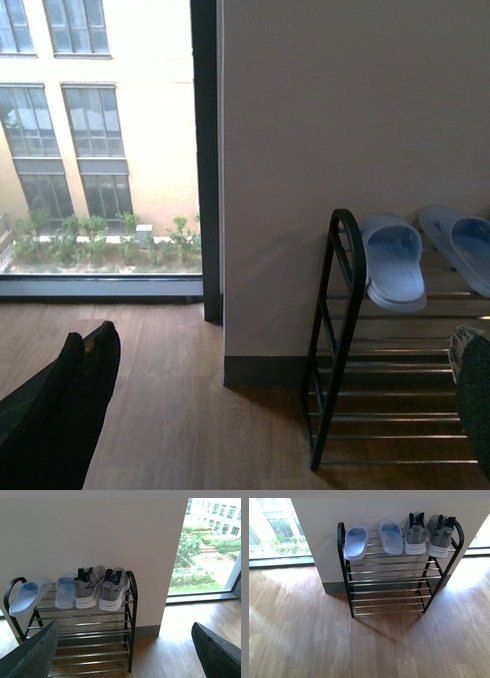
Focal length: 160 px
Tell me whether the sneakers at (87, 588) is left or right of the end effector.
Confirmed: left.
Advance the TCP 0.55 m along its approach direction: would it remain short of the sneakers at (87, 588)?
No
